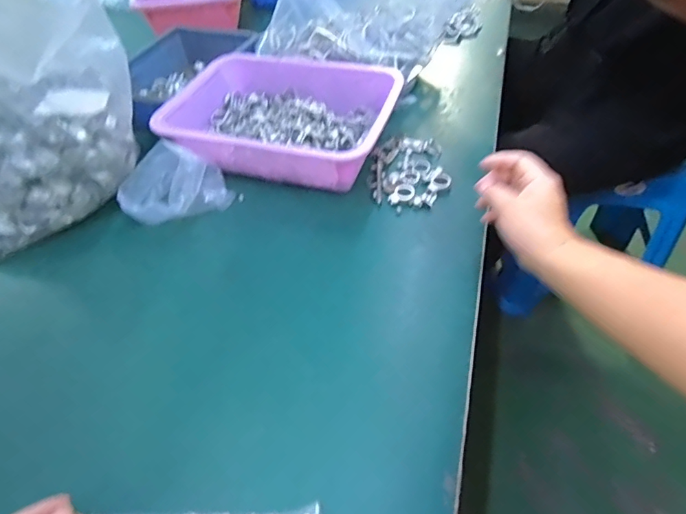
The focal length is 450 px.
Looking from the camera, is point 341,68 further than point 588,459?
No

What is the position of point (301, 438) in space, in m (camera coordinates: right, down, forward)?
(-0.050, 0.218, 0.537)

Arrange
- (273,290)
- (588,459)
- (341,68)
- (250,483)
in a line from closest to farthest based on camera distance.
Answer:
(250,483) < (273,290) < (341,68) < (588,459)

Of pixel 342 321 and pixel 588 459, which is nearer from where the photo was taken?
pixel 342 321

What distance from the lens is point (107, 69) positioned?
1.677ft

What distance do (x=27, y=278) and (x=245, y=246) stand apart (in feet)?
0.821

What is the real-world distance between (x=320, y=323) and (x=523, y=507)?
0.753 metres

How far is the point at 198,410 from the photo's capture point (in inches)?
19.64

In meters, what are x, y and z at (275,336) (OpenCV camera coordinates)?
(-0.088, 0.103, 0.582)

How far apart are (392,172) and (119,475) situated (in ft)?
1.497

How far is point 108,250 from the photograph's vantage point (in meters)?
0.542

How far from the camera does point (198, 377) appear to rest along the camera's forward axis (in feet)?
1.695

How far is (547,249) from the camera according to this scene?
1.263 ft

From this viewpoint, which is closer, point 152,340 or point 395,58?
point 152,340

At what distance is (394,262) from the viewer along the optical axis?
2.000 feet

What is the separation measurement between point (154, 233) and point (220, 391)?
211 millimetres

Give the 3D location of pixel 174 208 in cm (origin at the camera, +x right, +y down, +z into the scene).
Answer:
(-20.2, -5.8, 53.6)

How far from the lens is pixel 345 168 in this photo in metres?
0.542

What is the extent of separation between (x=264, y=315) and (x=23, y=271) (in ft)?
0.934

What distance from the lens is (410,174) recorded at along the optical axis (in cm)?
59.7

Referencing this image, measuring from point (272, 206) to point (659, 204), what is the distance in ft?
2.861

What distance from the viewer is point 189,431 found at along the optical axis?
0.480m

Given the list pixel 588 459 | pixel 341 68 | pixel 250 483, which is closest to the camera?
pixel 250 483
